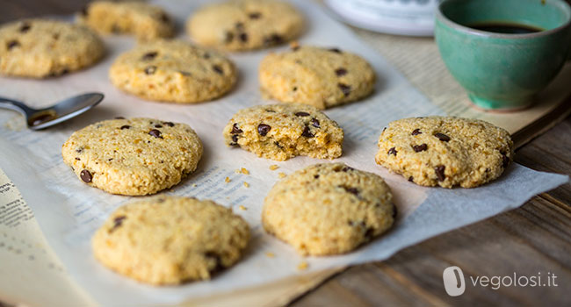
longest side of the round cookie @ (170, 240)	7.3 cm.
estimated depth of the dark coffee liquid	51.3 cm.
